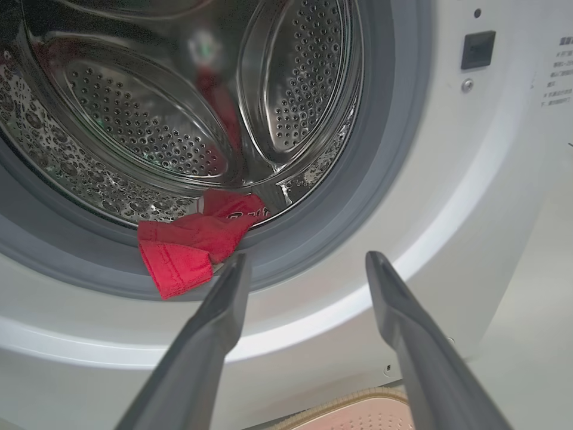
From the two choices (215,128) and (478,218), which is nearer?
(478,218)

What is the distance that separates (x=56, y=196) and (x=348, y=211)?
0.259m

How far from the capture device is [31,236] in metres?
0.219

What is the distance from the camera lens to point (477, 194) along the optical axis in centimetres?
24.8

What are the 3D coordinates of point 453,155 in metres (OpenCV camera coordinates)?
(0.133, -0.047, 0.226)

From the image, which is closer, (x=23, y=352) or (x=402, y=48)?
(x=402, y=48)

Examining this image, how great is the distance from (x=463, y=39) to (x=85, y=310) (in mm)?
360

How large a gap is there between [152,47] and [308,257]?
406 mm

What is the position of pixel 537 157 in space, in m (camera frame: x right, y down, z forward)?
(0.213, -0.050, 0.233)

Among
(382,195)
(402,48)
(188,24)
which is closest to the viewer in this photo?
(402,48)

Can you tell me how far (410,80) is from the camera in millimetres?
196

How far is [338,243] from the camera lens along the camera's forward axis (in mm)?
277

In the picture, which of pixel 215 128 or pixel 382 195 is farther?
pixel 215 128

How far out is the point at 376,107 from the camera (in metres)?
0.207

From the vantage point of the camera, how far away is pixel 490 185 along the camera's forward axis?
0.800ft

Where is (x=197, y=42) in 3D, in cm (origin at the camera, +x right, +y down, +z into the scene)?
(-13.3, -26.1, 45.6)

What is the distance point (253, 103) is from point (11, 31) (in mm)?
338

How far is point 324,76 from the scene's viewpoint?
1.705 feet

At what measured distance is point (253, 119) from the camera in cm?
54.2

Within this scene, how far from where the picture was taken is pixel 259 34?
1.534 feet

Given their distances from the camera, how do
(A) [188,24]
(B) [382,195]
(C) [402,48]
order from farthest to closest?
(A) [188,24]
(B) [382,195]
(C) [402,48]

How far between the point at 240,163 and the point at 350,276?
0.368 metres

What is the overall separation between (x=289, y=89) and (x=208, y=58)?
14.1 cm
